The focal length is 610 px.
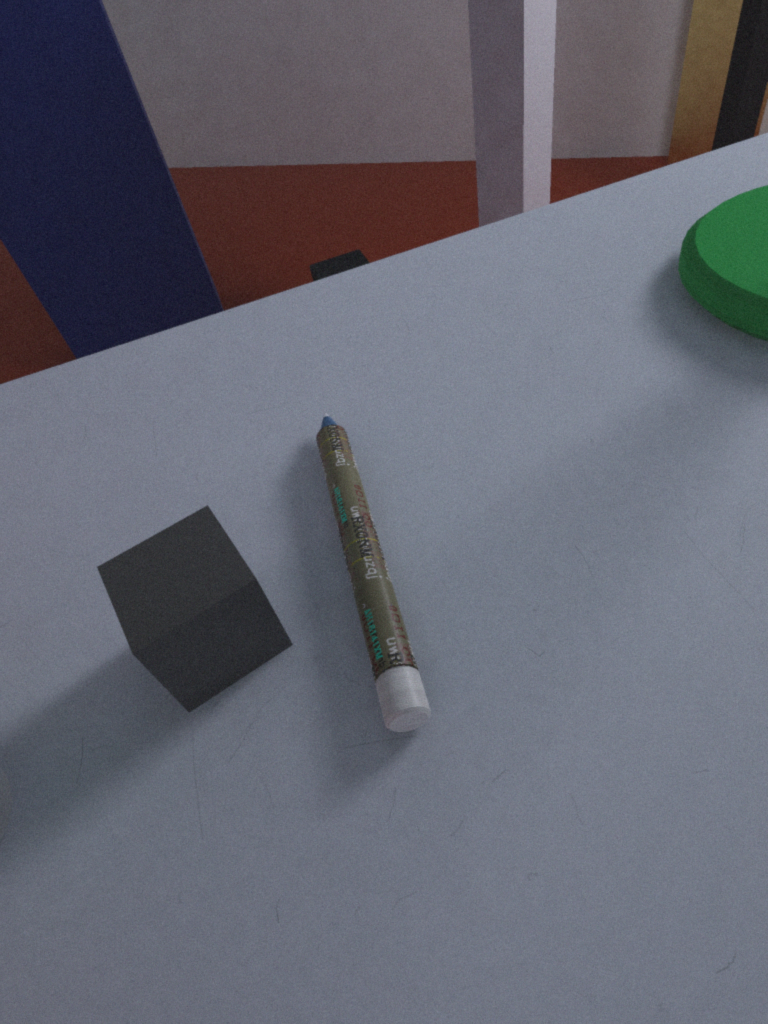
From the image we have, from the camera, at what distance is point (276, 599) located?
20.7 cm

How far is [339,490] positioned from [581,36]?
298.3cm

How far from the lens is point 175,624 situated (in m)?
0.161

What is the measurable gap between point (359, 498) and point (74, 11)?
6.619 ft

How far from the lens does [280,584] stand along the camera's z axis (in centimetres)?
21.1

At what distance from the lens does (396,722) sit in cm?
16.3

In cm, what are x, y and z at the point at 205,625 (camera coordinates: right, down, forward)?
(-4.9, 3.1, 16.6)

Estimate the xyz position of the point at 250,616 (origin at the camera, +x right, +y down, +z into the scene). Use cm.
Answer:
(-3.8, 3.0, 17.5)

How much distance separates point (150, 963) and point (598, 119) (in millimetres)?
3168

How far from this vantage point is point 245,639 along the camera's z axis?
179 mm

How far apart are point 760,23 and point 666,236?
5.911 feet

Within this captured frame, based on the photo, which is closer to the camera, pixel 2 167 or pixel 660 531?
pixel 660 531

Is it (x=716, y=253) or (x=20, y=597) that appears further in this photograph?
(x=716, y=253)

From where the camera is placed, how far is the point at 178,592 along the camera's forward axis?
0.168 metres

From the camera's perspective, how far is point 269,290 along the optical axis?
2372 millimetres

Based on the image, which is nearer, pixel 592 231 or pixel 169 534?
pixel 169 534

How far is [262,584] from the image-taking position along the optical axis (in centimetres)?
21.2

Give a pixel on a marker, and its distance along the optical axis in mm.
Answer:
(372, 586), 188 mm
